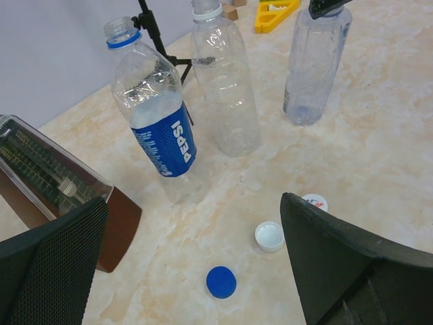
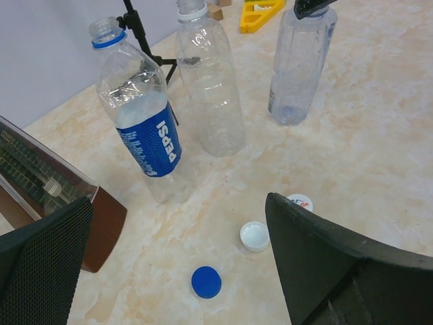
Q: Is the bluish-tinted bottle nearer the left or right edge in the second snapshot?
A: Right
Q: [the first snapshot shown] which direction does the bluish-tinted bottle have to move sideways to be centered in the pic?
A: Left
